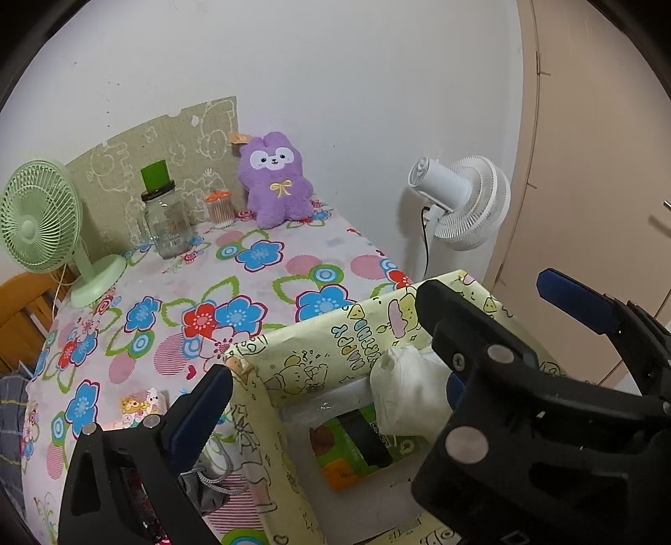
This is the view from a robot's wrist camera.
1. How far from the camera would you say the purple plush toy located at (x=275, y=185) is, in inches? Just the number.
17.9
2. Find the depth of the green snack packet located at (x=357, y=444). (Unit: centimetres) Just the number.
15.8
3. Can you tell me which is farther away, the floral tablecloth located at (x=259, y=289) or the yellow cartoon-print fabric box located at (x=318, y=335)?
floral tablecloth
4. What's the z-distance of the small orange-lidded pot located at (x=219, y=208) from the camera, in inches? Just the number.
18.7
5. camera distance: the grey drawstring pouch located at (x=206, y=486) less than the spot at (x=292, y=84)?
Yes.
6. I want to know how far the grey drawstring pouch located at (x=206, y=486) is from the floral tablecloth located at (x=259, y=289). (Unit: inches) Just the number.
10.2
